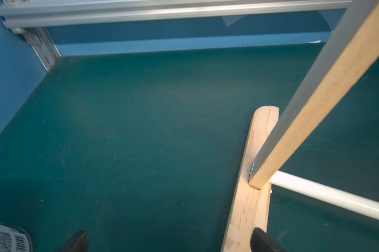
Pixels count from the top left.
What's the distance from the claw tips to the rod near [342, 200]?
(1) 15 cm
(2) 31 cm
(3) 7 cm
(1)
